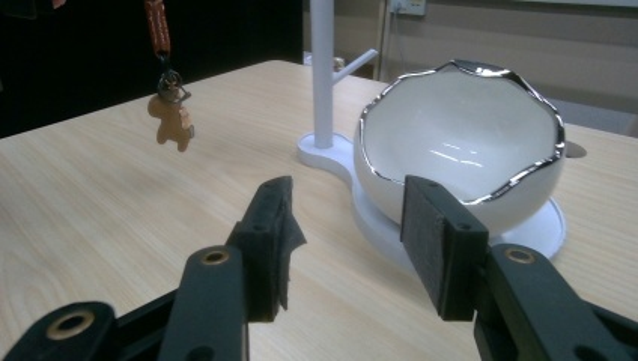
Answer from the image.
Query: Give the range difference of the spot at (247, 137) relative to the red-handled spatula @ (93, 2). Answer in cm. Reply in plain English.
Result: I can't tell, because I don't see any red-handled spatula.
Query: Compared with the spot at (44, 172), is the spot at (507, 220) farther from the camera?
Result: No.
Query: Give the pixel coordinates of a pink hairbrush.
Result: I don't see the pink hairbrush anywhere in the frame.
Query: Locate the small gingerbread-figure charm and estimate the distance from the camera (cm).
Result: (173, 119), 26.6 cm
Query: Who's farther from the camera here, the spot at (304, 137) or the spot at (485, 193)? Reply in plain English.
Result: The spot at (304, 137) lies farther out.
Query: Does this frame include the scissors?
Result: No.
